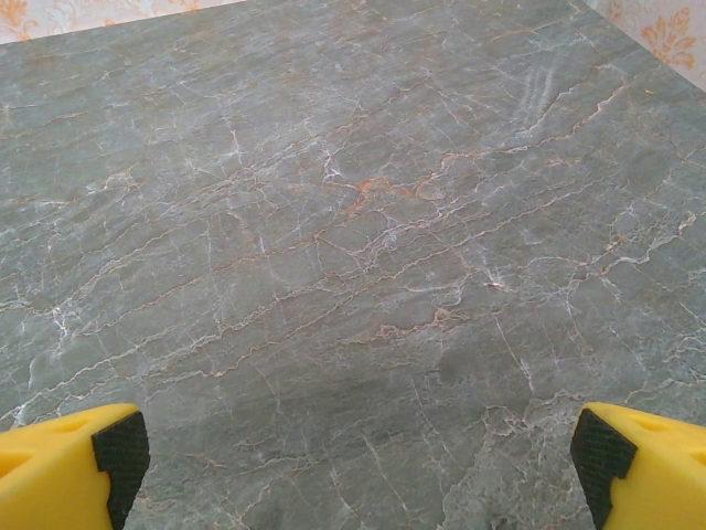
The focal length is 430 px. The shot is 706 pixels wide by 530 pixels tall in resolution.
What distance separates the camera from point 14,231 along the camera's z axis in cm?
22.1

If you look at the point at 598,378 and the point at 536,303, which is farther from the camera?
the point at 536,303

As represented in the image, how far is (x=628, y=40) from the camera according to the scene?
0.29m

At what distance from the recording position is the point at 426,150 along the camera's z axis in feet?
0.77

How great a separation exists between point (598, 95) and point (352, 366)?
8.68 inches

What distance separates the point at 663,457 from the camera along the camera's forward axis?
0.220 ft

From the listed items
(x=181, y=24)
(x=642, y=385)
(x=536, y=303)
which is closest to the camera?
(x=642, y=385)

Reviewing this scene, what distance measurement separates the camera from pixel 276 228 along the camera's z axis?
0.21 metres

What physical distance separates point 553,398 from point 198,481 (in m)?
0.12

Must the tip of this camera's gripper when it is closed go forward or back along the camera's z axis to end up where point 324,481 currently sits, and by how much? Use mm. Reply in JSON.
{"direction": "forward", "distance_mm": 46}

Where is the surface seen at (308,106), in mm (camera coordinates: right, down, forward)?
(-31, -97, 269)

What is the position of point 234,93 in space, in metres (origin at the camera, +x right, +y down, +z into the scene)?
(-0.082, -0.112, 0.286)

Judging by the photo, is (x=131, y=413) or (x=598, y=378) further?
(x=598, y=378)

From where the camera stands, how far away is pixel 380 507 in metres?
0.13

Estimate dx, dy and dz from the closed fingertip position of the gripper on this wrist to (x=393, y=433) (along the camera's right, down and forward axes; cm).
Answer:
(1.2, 2.4, 5.4)

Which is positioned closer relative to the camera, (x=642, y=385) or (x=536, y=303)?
(x=642, y=385)

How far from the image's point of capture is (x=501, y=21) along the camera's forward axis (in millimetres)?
319

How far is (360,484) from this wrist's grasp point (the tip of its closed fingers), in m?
0.06

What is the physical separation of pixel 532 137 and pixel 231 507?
8.80 inches

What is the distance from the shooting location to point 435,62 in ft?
0.95

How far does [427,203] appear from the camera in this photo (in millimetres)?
211

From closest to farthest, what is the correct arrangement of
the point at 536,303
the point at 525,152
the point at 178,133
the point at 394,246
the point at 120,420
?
the point at 120,420, the point at 536,303, the point at 394,246, the point at 525,152, the point at 178,133

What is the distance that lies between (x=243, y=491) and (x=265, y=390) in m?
0.03

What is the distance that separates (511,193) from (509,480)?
130mm

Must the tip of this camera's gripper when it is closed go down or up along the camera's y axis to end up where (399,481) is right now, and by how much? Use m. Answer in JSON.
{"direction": "down", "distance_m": 0.036}

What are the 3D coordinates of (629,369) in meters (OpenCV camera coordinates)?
(0.098, 0.039, 0.154)

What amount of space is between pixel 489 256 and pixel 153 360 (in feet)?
0.48
